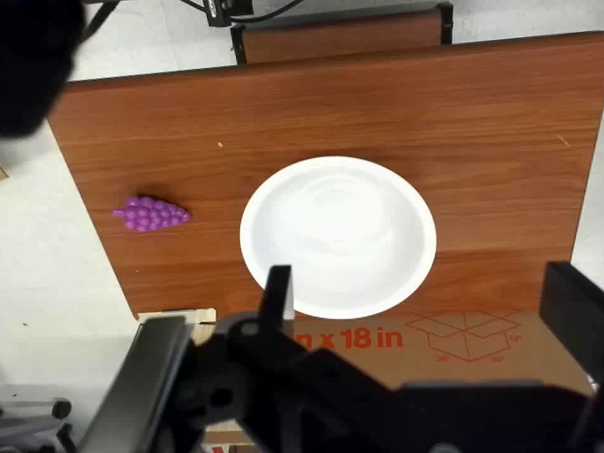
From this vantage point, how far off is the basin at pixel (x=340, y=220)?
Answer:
Around 21.8 inches.
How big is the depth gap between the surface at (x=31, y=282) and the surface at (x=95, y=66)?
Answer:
Around 17.7 inches.
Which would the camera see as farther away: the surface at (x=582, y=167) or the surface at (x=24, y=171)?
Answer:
The surface at (x=24, y=171).
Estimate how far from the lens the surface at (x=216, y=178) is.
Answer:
Around 21.9 inches.
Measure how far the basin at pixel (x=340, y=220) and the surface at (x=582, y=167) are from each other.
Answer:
Around 10.9 inches.
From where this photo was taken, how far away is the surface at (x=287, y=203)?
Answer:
Around 20.7 inches.
